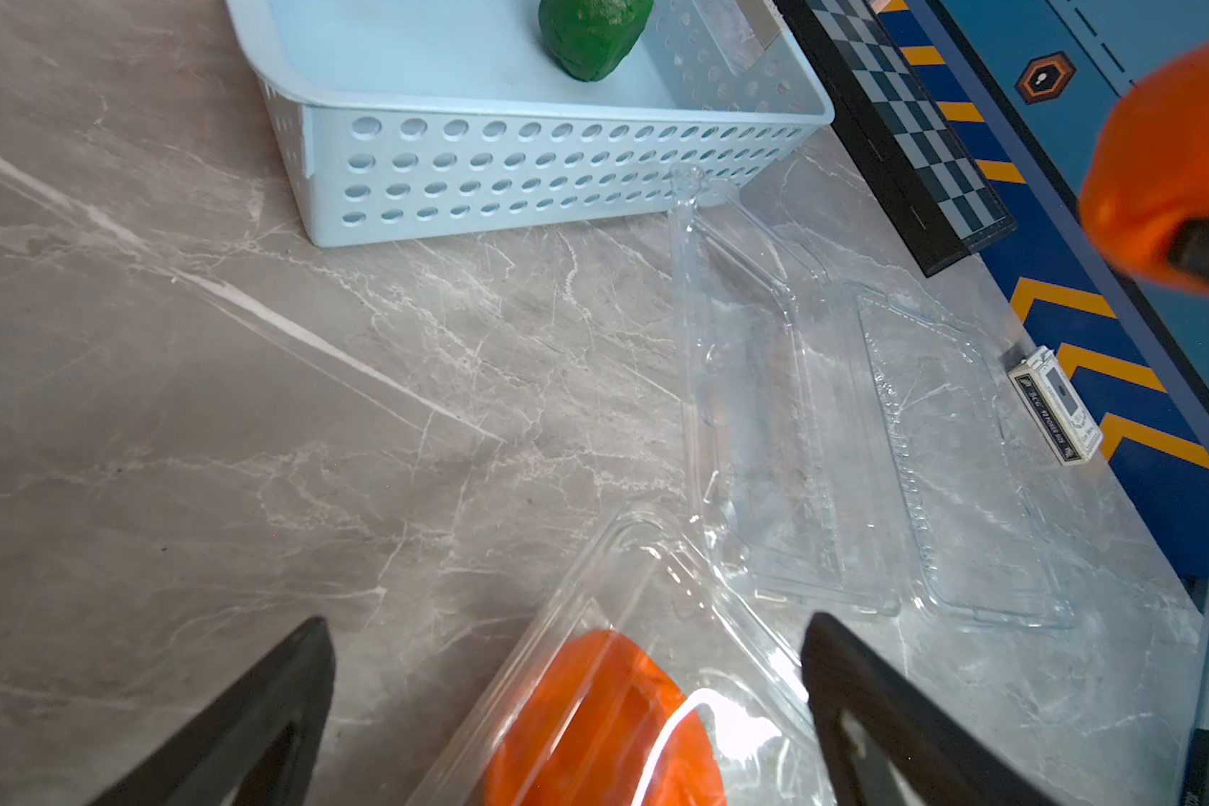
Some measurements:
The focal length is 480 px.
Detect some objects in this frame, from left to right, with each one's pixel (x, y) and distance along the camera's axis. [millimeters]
clear plastic container: [644, 680], 148 mm
clear plastic container: [792, 496], 273 mm
clear plastic container: [983, 556], 336 mm

